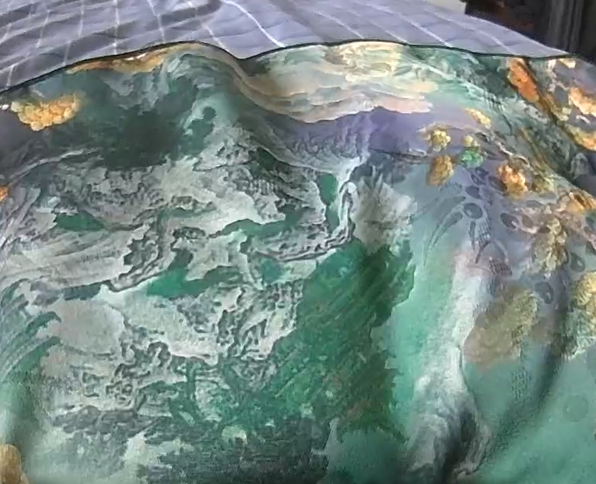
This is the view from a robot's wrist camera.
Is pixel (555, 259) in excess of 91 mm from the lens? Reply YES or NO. YES.
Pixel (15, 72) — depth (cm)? Maybe 37.4 cm.
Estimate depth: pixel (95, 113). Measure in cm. 16.1 cm, roughly.
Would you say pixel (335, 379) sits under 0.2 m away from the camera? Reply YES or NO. YES.
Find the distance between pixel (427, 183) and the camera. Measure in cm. About 15.6 cm from the camera.
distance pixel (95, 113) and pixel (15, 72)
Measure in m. Roughly 0.303 m in a straight line.
